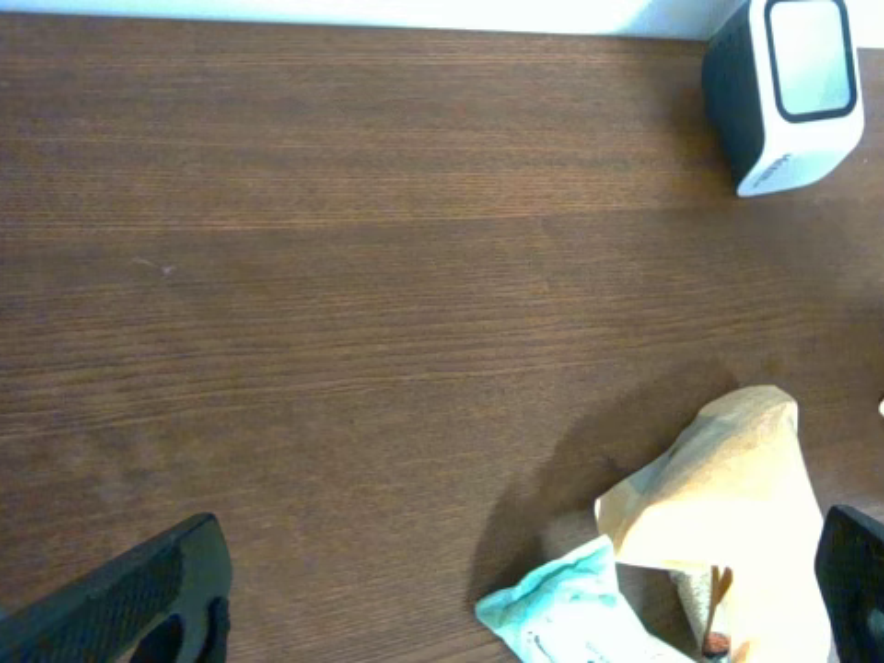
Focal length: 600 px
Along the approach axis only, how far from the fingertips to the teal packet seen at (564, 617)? 13.9 cm along the approach axis.
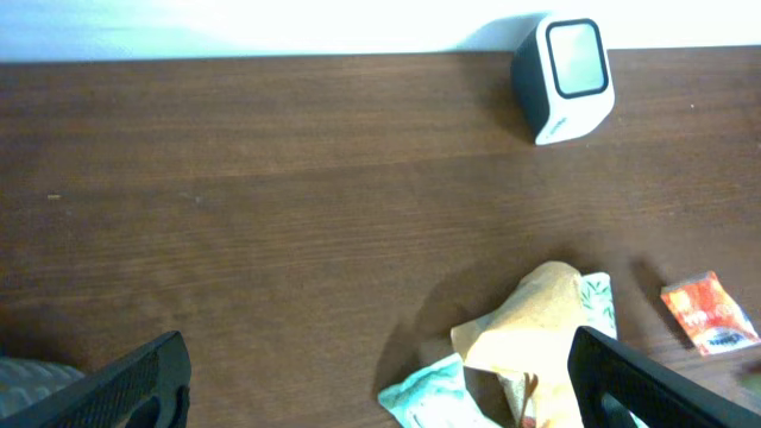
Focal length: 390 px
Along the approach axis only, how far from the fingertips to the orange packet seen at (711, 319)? 22.9 cm along the approach axis.
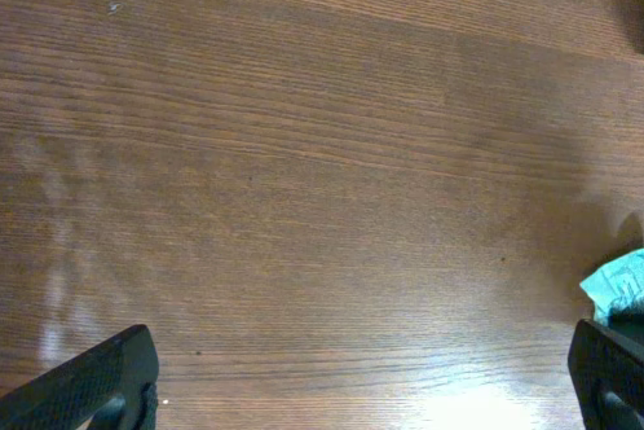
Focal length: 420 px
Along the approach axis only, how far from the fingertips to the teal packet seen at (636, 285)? 19.7 cm along the approach axis.
